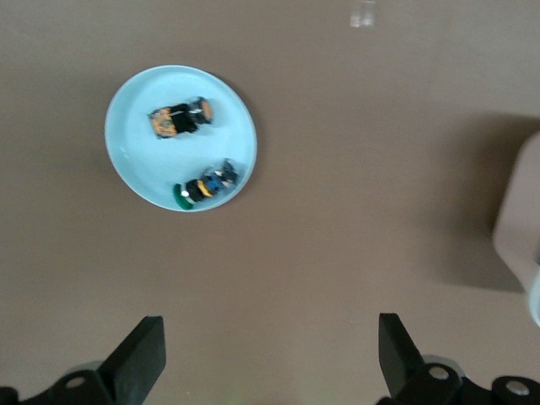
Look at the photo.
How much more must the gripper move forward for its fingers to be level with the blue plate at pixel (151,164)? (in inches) 12.5
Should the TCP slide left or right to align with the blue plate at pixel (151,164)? left
